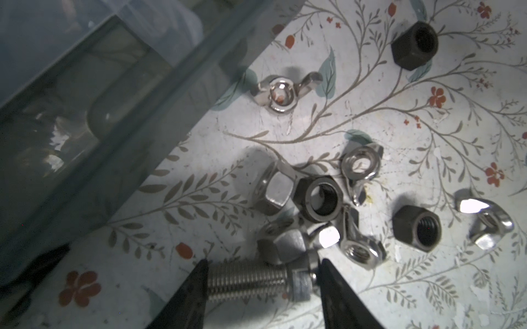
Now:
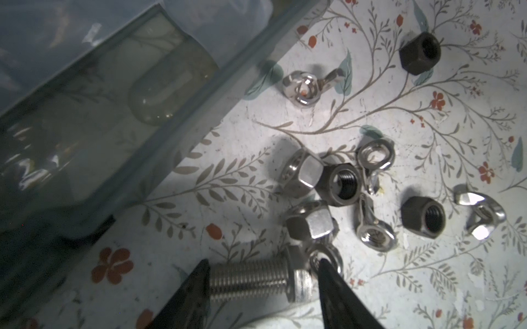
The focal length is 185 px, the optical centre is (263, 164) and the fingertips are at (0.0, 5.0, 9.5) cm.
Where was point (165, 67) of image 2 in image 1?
[127, 80]
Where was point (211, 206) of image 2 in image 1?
[181, 225]
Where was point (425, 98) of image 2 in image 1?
[421, 95]
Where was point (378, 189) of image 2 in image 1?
[364, 199]
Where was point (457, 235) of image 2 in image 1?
[458, 245]
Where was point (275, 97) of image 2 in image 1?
[248, 105]
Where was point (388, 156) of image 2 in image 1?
[373, 165]
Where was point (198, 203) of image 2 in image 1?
[166, 222]
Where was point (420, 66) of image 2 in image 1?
[413, 60]
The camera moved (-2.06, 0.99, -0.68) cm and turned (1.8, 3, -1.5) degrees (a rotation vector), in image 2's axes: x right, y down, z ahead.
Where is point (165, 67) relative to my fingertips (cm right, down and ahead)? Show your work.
Same point in image 1: (127, 80)
Lens distortion: small
Corrected for the turn = (127, 80) rotated by (-1.8, -3, 1.5) degrees = (116, 80)
Parallax in x = 116 - 165 = -49 px
Pixels from centre = 116 - 263 = -147 px
Depth = (focal length * move right - pixels from centre * move ahead) / parallax = (185 * (-2.06) - (-147) * (-0.68)) / (-49) = (-381.1 - 99.96) / (-49) = -481.06 / (-49) = 9.8 cm
Right of the camera ≈ -5.2 cm
Down from the camera ≈ -4.8 cm
From the fingertips = (right, down, depth) - fingertips = (-5.2, -4.8, 9.8) - (0.0, 5.0, 9.5) = (-5.2, -9.8, 0.3) cm
Would the fingertips close on that exact spot? no
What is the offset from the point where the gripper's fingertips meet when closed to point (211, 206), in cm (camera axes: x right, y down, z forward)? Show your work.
Same point in image 1: (181, 225)
Lens distortion: small
Corrected for the turn = (181, 225) rotated by (-1.8, -3, 1.5) degrees = (166, 231)
Parallax in x = 166 - 211 = -45 px
Pixels from centre = 166 - 263 = -97 px
Depth = (focal length * move right - pixels from centre * move ahead) / parallax = (185 * (-2.06) - (-97) * (-0.68)) / (-45) = (-381.1 - 65.96) / (-45) = -447.06 / (-45) = 9.9 cm
Right of the camera ≈ -2.8 cm
Down from the camera ≈ 2.1 cm
From the fingertips = (right, down, depth) - fingertips = (-2.8, 2.1, 9.9) - (0.0, 5.0, 9.5) = (-2.8, -2.9, 0.4) cm
Would the fingertips close on that exact spot? no
